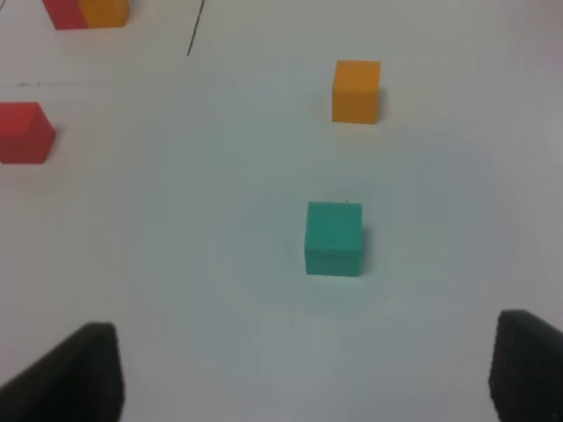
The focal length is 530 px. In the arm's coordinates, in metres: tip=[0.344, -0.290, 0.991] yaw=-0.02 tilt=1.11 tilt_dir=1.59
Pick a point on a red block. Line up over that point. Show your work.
Red block: pixel (25, 132)
Going straight down, the gripper lands: below the picture
Offset right in the picture ≈ -0.234 m
Offset up in the picture ≈ 0.316 m
Picture right, in the arm's axes = (cos(yaw), sin(yaw)) = (cos(-0.02), sin(-0.02)) = (1.000, -0.020)
Picture up, in the arm's axes = (-sin(yaw), cos(yaw)) = (0.020, 1.000)
Move = offset right × picture right + offset up × picture up = -0.234 × (1.000, -0.020) + 0.316 × (0.020, 1.000) = (-0.228, 0.321) m
Target = tip + move = (0.344, -0.290) + (-0.228, 0.321) = (0.116, 0.031) m
Length of the move = √((-0.228)² + 0.321²) = 0.394 m
Lined up before moving (within 0.02 m)? 0.394 ≥ 0.02, so no
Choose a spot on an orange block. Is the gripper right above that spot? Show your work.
Orange block: pixel (356, 90)
Going straight down, the gripper lands: below the picture
Offset right in the picture ≈ 0.060 m
Offset up in the picture ≈ 0.333 m
Picture right, in the arm's axes = (cos(yaw), sin(yaw)) = (cos(-0.02), sin(-0.02)) = (1.000, -0.020)
Picture up, in the arm's axes = (-sin(yaw), cos(yaw)) = (0.020, 1.000)
Move = offset right × picture right + offset up × picture up = 0.060 × (1.000, -0.020) + 0.333 × (0.020, 1.000) = (0.067, 0.332) m
Target = tip + move = (0.344, -0.290) + (0.067, 0.332) = (0.411, 0.042) m
Length of the move = √(0.067² + 0.332²) = 0.339 m
Lined up (within 0.02 m)? 0.339 ≥ 0.02, so no
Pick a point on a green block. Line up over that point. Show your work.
Green block: pixel (333, 238)
Going straight down, the gripper lands: below the picture
Offset right in the picture ≈ 0.027 m
Offset up in the picture ≈ 0.181 m
Picture right, in the arm's axes = (cos(yaw), sin(yaw)) = (cos(-0.02), sin(-0.02)) = (1.000, -0.020)
Picture up, in the arm's axes = (-sin(yaw), cos(yaw)) = (0.020, 1.000)
Move = offset right × picture right + offset up × picture up = 0.027 × (1.000, -0.020) + 0.181 × (0.020, 1.000) = (0.031, 0.180) m
Target = tip + move = (0.344, -0.290) + (0.031, 0.180) = (0.375, -0.110) m
Length of the move = √(0.031² + 0.180²) = 0.183 m
Lined up before moving (within 0.02 m)? 0.183 ≥ 0.02, so no
